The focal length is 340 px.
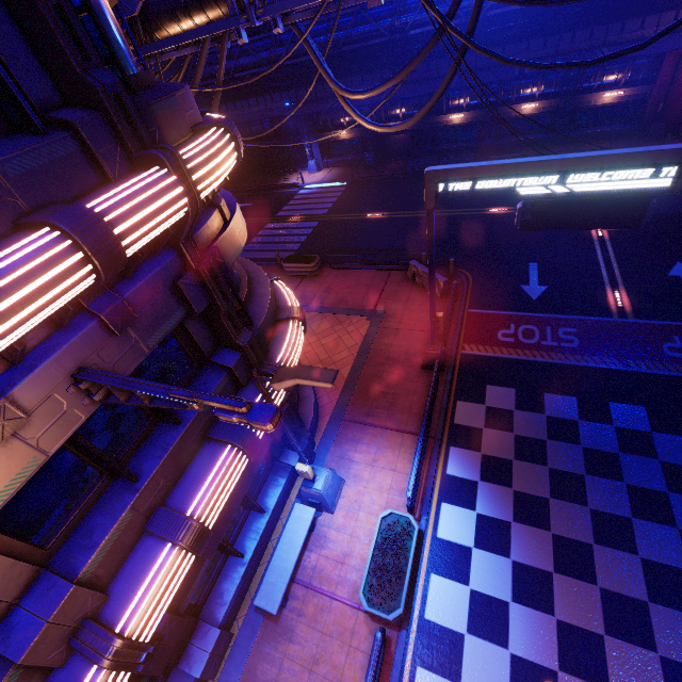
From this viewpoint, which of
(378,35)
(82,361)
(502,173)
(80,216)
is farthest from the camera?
(378,35)

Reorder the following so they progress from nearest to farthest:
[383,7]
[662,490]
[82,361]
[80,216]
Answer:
[80,216]
[82,361]
[662,490]
[383,7]

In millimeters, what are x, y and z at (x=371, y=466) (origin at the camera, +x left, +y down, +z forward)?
(-971, 4005, 10906)

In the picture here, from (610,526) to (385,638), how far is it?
6258mm

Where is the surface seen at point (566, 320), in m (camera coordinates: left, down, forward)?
(-9.14, -0.84, 13.83)

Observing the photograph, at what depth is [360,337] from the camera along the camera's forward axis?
1530 centimetres

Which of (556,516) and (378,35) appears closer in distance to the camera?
(556,516)

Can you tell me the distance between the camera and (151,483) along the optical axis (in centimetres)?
601

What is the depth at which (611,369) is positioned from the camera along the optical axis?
11.8 meters

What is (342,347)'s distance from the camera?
15047mm

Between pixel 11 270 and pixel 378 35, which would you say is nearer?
pixel 11 270

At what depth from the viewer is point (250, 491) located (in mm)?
10031

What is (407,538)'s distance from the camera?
8609 mm

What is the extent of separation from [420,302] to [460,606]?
11517mm

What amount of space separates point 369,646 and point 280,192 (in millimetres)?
32538

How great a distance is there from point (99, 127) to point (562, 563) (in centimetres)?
1256

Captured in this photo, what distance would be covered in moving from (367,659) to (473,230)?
19.9 m

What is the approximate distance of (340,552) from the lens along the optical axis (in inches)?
368

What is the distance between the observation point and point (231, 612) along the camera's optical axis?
8.56m

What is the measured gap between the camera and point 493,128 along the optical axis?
27.2 metres

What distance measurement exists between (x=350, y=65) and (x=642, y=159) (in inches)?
1089

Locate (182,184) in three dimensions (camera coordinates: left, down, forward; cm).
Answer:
(232, -229, 500)

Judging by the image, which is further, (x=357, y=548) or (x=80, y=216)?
(x=357, y=548)
